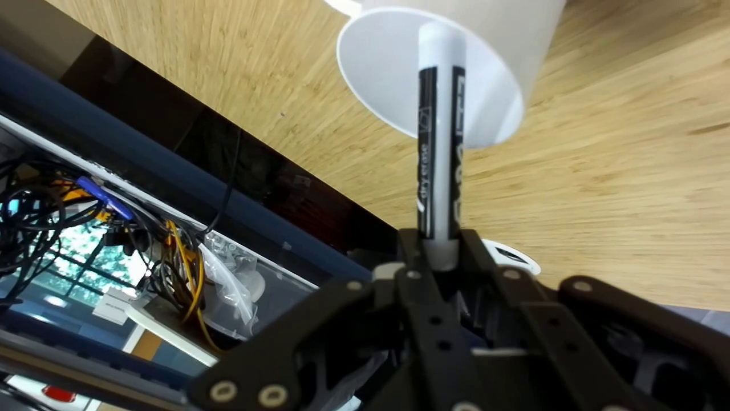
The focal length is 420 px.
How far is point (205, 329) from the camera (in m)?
0.74
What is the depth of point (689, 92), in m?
0.20
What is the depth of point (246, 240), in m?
0.68
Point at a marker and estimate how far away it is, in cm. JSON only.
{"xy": [441, 148], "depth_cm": 15.0}
